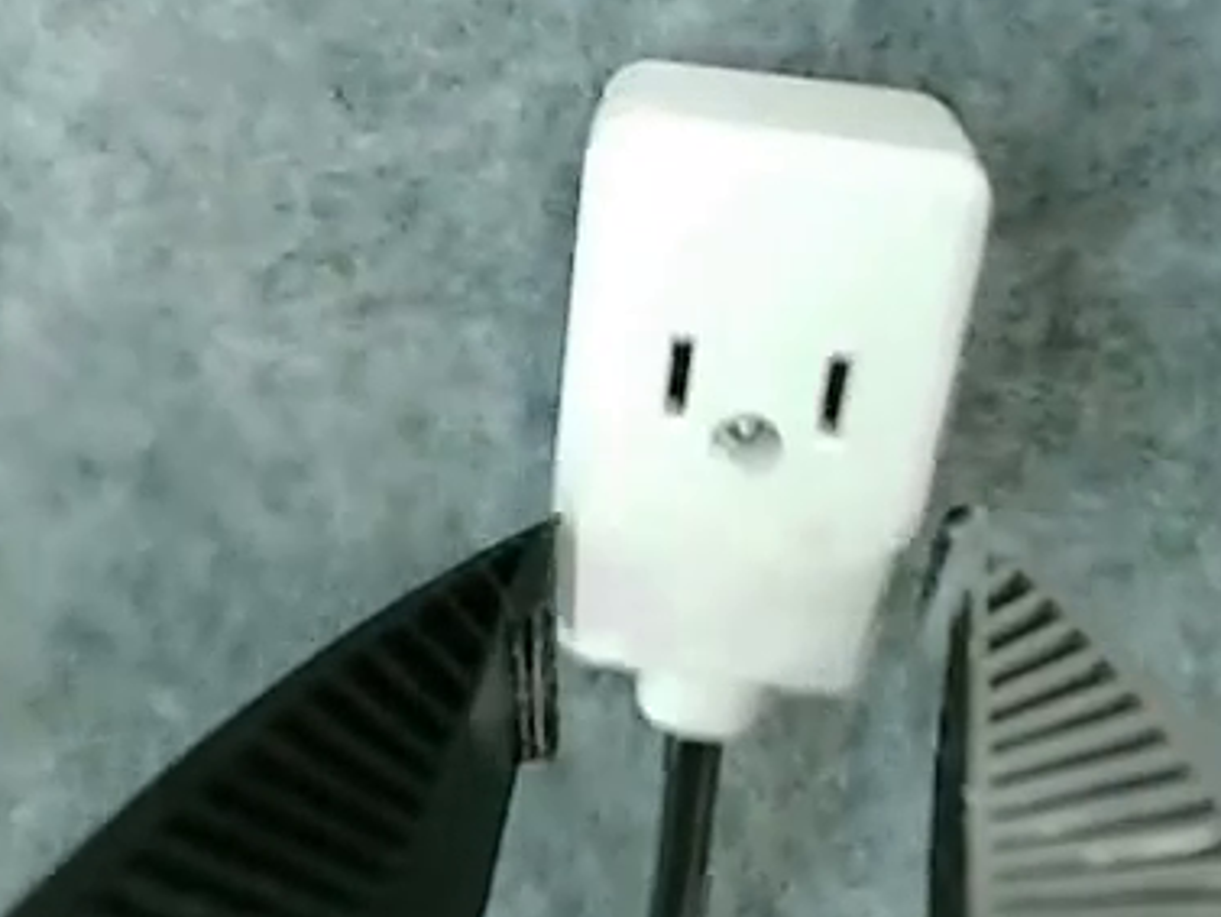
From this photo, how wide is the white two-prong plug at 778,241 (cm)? ~2.9 centimetres.
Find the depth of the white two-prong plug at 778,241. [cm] ~10.7 centimetres.
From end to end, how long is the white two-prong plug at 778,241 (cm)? ~5.6 centimetres.
